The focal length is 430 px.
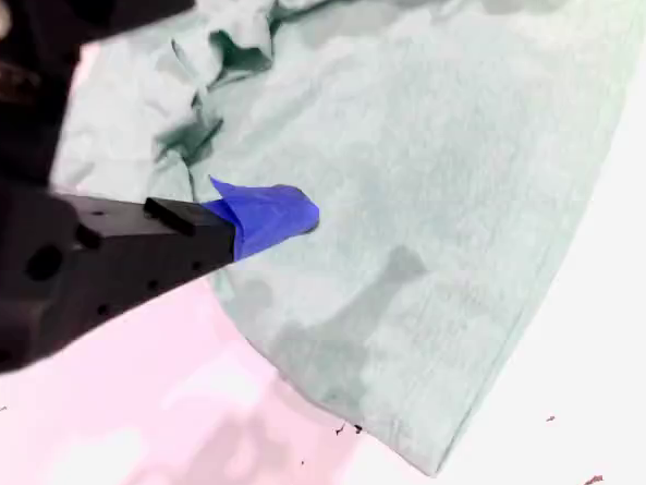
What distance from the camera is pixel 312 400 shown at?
0.433ft

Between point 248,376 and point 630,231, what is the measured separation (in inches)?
4.82

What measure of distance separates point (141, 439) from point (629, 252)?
0.545 feet

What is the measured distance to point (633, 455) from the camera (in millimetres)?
102

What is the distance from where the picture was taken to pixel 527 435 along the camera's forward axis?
112mm

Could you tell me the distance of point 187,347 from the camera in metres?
0.16

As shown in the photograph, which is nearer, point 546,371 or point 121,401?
point 546,371

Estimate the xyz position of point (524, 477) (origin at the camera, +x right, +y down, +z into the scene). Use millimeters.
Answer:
(52, 61, 109)

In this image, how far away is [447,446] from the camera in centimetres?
11.6

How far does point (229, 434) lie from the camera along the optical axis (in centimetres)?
13.9

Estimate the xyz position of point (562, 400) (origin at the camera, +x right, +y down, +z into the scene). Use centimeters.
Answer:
(6.3, 4.2, 11.1)

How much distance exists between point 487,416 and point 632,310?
1.88 inches

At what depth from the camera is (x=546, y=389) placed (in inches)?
4.45

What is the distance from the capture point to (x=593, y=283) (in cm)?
11.5

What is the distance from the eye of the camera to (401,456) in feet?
0.39

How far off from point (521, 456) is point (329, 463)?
5.3cm

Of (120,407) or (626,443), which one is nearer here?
(626,443)

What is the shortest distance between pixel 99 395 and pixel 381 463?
112 millimetres

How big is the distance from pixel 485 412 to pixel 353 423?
0.123 ft

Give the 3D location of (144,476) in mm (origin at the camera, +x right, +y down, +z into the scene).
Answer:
(-61, 80, 146)
